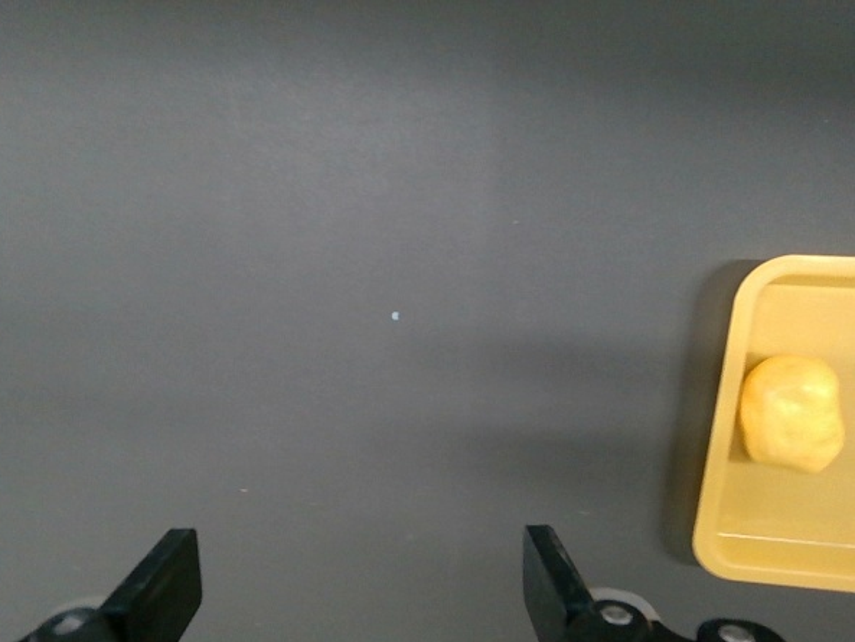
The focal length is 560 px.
Question: is the potato more right than the gripper fingers
Return JSON.
Answer: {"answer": true}

Question: Before grasping the tray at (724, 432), should you move the gripper right? Return JSON.
Answer: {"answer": true}

Question: Robot, how far forward along the tool axis is the potato from your fingertips in cm? Return JSON.
Answer: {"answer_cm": 23.2}

Question: In the approach direction, what's the distance between the fingertips and the tray in cm? Return JSON.
Answer: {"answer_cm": 26.3}

